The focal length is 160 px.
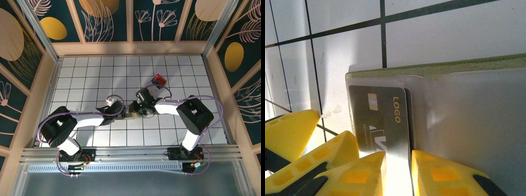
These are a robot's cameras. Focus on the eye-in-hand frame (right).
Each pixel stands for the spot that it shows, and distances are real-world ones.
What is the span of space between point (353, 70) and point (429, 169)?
0.09 meters

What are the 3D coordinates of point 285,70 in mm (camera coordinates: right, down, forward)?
(-158, -41, 228)

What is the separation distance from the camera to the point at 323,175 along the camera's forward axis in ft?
0.21

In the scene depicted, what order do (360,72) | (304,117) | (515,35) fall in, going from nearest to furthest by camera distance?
(515,35)
(360,72)
(304,117)

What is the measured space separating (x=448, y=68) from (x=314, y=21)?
5.50 inches

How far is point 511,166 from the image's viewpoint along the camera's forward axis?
70 millimetres

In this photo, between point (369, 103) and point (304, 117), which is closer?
point (369, 103)

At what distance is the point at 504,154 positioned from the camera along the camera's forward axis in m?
0.07

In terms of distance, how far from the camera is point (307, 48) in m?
0.17

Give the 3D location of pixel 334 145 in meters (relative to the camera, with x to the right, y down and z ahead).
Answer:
(-0.043, 0.032, 0.112)

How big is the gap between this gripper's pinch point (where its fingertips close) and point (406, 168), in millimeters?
14

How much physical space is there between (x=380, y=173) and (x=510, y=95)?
63 mm

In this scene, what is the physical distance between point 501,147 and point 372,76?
0.273 ft

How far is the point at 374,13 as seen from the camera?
10.3 cm

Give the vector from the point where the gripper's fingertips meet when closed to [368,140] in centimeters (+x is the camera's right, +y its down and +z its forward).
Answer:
(-2.2, -0.5, 2.6)

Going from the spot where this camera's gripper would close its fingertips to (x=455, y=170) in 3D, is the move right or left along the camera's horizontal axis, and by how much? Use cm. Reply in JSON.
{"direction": "right", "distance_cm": 2.3}

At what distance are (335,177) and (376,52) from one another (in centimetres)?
7.9

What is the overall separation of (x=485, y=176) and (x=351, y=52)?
116 mm

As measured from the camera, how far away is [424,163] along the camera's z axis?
7.4 cm

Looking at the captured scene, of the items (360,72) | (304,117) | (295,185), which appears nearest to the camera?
(295,185)

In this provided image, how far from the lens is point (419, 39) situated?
0.286ft

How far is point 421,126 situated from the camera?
0.09 metres

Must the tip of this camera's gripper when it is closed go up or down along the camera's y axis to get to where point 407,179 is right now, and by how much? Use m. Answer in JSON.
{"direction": "down", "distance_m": 0.019}

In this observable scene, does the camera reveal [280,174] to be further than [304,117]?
No

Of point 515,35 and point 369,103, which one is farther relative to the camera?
point 369,103

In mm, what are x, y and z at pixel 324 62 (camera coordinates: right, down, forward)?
(-68, -36, 154)

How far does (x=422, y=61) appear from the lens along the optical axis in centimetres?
8.9
